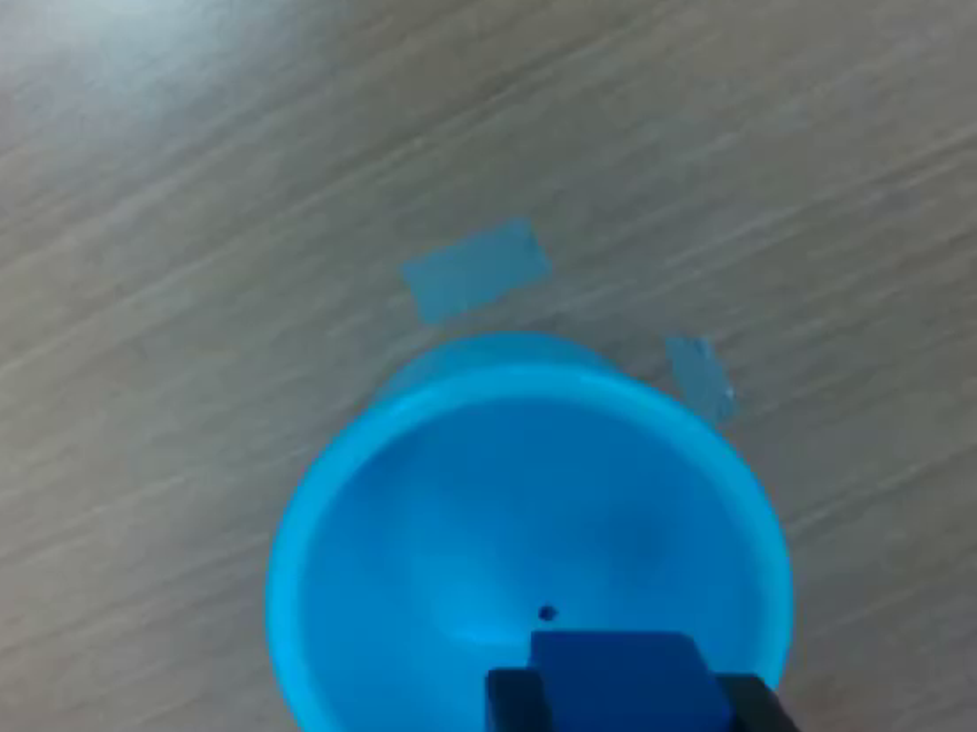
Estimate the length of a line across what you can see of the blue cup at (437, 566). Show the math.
True size ≈ 9.4 cm
Opposite edges: (267, 619), (749, 472)
Apparent size = sqrt((749 - 267)^2 + (619 - 472)^2) = 504 px
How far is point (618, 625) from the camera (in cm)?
27.0
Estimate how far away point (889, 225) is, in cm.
25.9
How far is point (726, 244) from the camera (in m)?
0.261
